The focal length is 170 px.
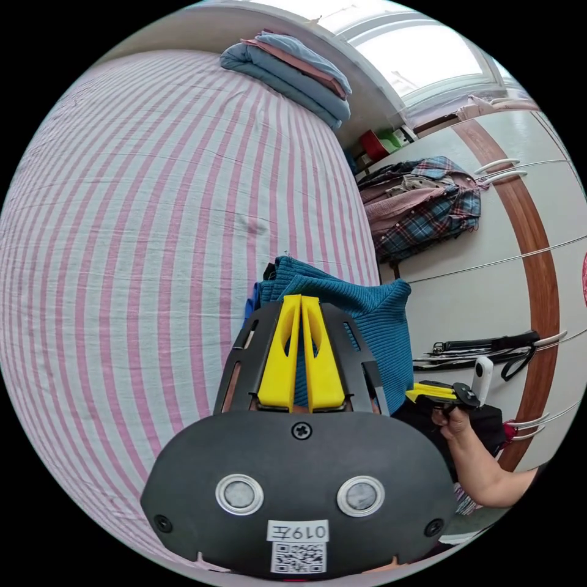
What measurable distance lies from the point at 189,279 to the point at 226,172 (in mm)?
159

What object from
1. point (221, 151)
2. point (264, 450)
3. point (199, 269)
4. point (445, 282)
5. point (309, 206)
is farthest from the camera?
point (445, 282)

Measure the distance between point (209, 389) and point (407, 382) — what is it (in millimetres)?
308

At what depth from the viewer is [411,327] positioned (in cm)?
76.3

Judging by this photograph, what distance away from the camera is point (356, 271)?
31.6 centimetres

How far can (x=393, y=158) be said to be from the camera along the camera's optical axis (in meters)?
0.750

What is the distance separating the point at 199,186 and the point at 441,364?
1.021 metres

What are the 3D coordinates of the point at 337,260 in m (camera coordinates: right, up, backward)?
(0.070, 0.064, -0.290)

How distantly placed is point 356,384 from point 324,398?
0.049 ft

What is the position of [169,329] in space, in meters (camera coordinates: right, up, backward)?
(-0.120, -0.031, -0.135)

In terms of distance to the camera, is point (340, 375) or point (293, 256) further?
point (293, 256)

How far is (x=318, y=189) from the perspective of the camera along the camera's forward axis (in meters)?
0.300

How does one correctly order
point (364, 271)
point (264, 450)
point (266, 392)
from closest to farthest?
point (264, 450) < point (266, 392) < point (364, 271)

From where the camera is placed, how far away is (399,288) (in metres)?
0.240

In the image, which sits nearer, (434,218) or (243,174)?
(243,174)

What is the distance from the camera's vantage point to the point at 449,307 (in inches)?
23.89

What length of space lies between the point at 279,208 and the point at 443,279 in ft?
2.675

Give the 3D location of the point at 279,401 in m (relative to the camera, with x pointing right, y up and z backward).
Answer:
(-0.007, -0.041, -0.060)

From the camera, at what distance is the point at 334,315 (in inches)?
4.03

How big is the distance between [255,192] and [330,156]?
0.300 metres

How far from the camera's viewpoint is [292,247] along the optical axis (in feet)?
0.787

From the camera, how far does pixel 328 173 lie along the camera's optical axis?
1.085 feet

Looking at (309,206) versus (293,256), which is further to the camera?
(309,206)
